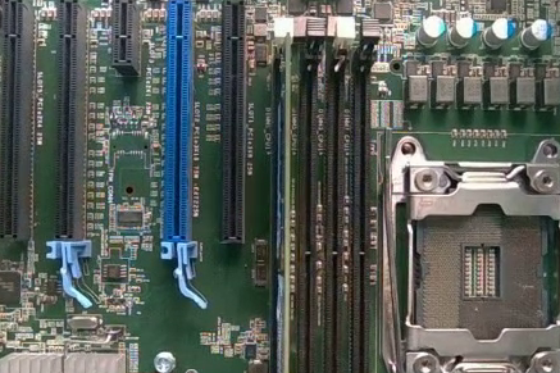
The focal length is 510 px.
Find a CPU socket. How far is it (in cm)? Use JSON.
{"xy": [482, 269], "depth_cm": 19.4}
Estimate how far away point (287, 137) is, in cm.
18.7
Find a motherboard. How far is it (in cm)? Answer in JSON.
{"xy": [210, 173], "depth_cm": 19.6}
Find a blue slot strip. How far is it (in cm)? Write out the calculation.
Position in the image: (180, 248)
Opposite edges: (170, 0), (184, 295)
Apparent size = √((184 − 170)² + (295 − 0)²) = 295 px
Actual size ≈ 11.0 cm
Depth = focal length × actual size ÷ apparent size = 510 × 11.0 ÷ 295 = 19.0 cm
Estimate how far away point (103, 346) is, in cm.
19.4
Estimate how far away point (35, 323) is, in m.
0.193
